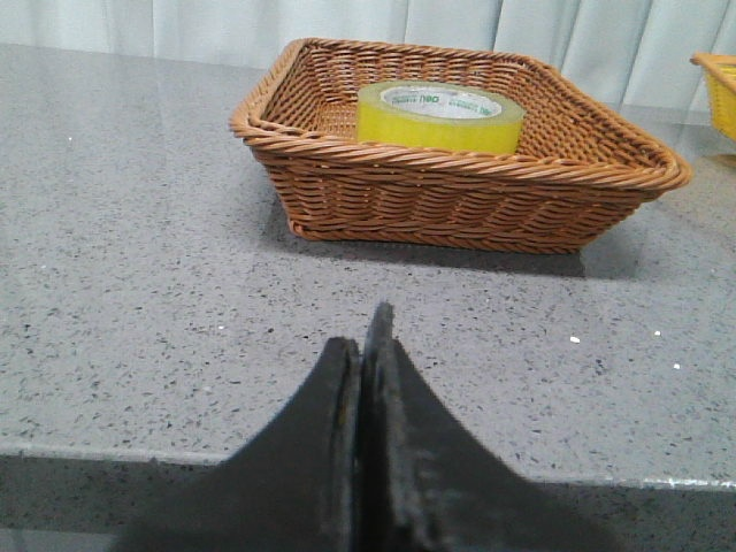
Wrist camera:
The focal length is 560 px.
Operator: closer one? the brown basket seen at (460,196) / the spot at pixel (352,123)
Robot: The brown basket seen at (460,196)
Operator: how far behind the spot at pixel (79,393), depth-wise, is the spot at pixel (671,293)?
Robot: 10.5 centimetres
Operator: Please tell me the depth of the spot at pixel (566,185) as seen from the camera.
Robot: 27.7 centimetres
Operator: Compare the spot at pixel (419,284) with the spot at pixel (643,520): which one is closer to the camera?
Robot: The spot at pixel (643,520)
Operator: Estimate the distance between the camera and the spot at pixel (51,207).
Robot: 32.7 centimetres
